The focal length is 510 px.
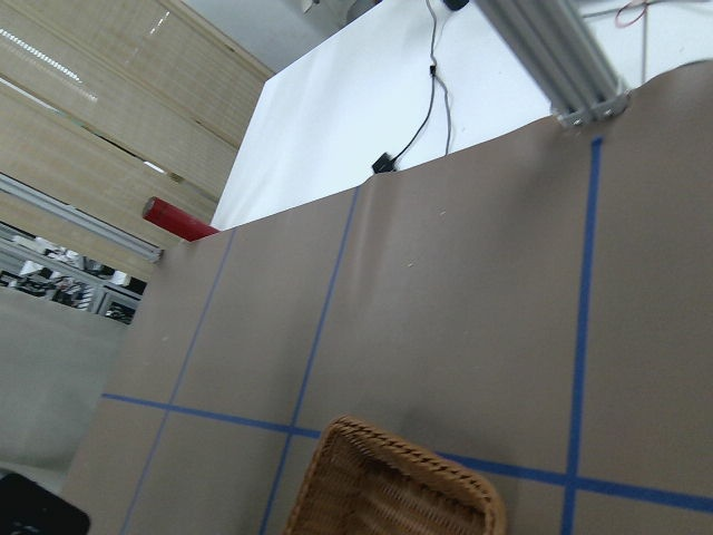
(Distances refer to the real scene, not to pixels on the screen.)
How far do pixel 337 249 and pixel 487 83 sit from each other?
39.5cm

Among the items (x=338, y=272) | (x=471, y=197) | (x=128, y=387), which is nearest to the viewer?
(x=471, y=197)

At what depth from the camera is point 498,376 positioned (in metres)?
0.53

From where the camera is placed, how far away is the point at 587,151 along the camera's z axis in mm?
571

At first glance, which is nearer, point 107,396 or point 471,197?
point 471,197

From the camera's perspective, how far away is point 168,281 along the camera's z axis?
4.324ft

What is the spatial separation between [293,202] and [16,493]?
37.26 inches

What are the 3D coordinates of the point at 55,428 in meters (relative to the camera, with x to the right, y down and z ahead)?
(-1.010, 0.545, 1.716)

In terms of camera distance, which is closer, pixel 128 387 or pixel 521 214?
pixel 521 214

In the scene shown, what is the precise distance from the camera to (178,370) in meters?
1.06

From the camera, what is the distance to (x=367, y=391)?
658 millimetres

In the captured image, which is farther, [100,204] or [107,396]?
[100,204]

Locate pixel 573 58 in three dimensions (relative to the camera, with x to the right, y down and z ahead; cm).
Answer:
(21.3, -20.4, 50.5)

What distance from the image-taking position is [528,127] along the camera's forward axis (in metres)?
0.65

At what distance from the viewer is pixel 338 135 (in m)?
1.21

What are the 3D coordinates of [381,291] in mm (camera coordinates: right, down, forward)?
(35, 36, 719)

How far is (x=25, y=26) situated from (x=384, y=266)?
5.364 ft

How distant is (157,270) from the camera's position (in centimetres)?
141.0

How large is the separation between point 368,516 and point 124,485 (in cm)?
67.6

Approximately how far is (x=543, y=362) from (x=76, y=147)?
1.67 m

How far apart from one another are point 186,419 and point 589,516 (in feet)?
2.44

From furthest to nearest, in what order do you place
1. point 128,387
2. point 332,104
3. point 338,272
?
point 332,104, point 128,387, point 338,272

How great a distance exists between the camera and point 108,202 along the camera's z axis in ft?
5.78
